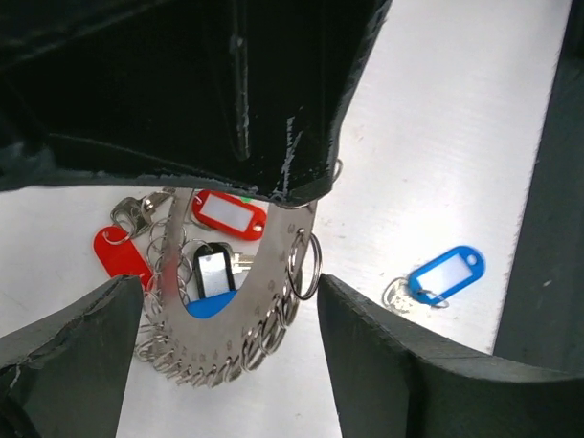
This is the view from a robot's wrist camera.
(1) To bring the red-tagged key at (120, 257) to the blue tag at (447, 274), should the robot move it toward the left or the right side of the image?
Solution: right
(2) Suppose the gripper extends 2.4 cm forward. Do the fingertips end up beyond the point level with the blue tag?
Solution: nope
